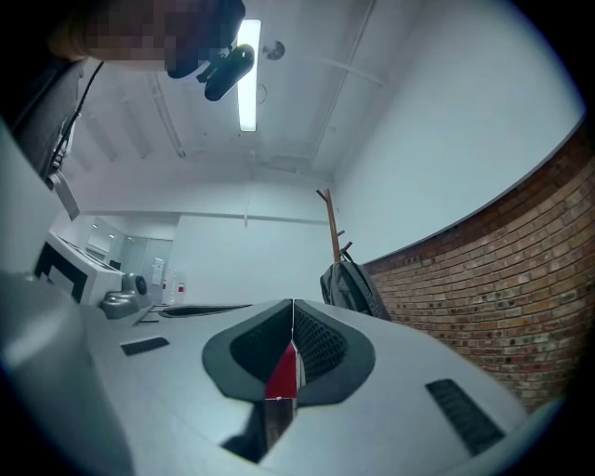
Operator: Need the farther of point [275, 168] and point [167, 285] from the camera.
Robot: It's point [275, 168].
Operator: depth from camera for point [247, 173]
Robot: About 2.20 meters from the camera.
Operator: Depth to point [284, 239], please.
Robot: It's 1.88 meters away.
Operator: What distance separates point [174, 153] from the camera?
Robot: Maybe 2.01 meters.
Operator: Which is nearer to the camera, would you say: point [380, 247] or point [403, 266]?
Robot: It looks like point [403, 266] is nearer.
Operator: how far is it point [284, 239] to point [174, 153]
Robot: ~2.73 meters
